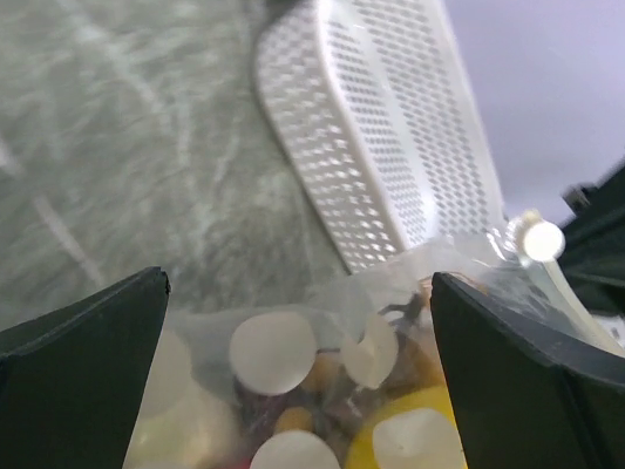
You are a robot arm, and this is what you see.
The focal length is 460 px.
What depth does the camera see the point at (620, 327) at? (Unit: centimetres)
I'd estimate 50.1cm.
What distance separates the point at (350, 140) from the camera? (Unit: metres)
Its depth is about 0.306m.
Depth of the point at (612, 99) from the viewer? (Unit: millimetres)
The camera is 651mm from the point at (612, 99).
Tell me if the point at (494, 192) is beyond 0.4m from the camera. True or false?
True
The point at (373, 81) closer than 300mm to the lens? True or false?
False
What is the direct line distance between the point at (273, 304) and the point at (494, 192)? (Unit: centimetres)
Somewhere around 32.4cm.
